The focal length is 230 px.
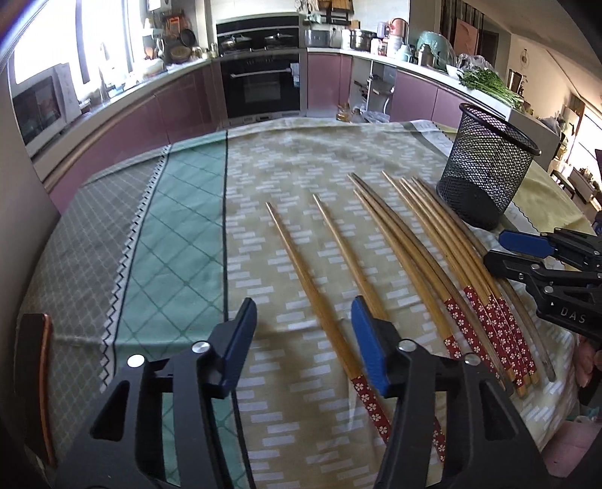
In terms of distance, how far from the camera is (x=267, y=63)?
5.446 feet

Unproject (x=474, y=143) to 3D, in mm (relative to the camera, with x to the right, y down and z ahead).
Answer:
(141, -82, 139)

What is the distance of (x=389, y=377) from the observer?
6.3cm

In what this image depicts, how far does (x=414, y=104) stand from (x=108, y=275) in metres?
1.364

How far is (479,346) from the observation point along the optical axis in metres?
0.104

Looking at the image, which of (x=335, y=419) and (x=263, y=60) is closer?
(x=335, y=419)

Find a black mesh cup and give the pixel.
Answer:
(485, 176)

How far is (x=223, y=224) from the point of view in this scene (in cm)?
17.5

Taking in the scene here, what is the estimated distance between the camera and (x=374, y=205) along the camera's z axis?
18.8cm

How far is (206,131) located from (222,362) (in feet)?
6.354

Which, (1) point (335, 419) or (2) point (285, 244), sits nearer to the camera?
(1) point (335, 419)

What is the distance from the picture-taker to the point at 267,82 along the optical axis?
182.1 cm

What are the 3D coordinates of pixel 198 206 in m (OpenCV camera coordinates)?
(-0.093, -0.033, 0.189)

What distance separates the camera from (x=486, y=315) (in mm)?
116

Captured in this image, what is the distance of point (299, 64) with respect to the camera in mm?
1710

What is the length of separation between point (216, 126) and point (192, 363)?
2.419m

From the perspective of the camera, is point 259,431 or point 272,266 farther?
point 272,266

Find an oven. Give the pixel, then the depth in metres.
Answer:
[263, 82], 1.811 metres

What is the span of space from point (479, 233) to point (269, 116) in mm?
2378
